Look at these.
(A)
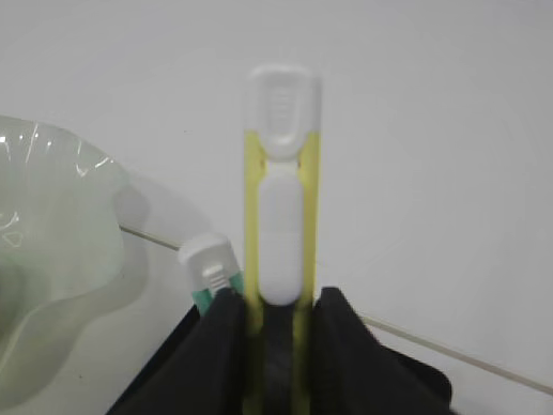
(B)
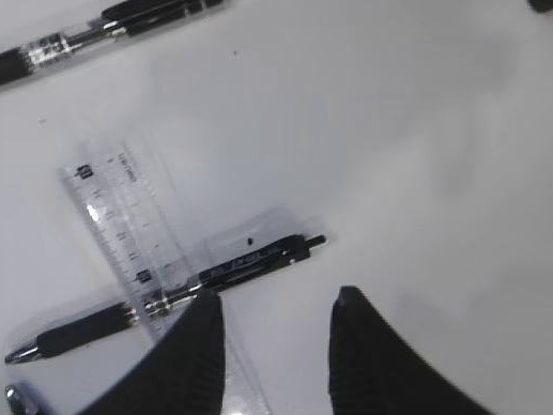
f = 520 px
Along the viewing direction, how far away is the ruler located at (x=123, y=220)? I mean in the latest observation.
Looks like 21.5 centimetres.
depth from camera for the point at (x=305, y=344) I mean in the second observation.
The camera is 24.8 centimetres from the point at (x=305, y=344).
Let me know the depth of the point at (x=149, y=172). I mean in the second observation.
Roughly 23.0 centimetres from the viewpoint.
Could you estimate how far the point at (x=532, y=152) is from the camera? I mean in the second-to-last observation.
Approximately 39.3 centimetres.
